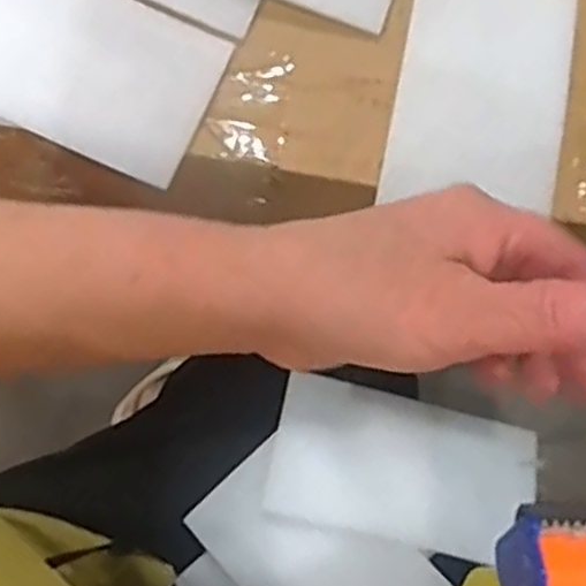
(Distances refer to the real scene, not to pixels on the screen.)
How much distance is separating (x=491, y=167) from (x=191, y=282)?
19.6 cm

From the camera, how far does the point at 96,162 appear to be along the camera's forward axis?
39.3 centimetres

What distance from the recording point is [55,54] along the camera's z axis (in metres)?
0.392

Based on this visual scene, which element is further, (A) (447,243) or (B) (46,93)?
(B) (46,93)

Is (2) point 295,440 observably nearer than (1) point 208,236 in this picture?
No

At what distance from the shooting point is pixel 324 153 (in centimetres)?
39.3

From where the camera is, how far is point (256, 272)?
24.4 cm

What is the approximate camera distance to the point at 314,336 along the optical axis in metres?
0.250

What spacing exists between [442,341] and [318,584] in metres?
0.253

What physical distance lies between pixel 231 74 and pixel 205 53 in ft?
0.054

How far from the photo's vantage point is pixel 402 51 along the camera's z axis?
0.406 meters

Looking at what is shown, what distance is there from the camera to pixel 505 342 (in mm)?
241

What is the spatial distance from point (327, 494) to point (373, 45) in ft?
0.774

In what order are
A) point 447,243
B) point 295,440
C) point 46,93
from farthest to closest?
1. point 295,440
2. point 46,93
3. point 447,243

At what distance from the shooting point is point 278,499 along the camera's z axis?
1.518 ft

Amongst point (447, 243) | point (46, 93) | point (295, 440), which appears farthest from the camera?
point (295, 440)

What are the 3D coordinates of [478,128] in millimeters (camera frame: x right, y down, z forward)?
(87, -78, 395)

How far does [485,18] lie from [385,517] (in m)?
0.261

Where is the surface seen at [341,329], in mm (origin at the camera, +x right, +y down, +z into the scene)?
(14, 10, 246)

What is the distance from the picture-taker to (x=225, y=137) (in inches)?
15.62

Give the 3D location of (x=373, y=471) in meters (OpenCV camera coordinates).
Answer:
(0.043, 0.094, 0.468)

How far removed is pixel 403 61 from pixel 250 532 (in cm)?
25.6
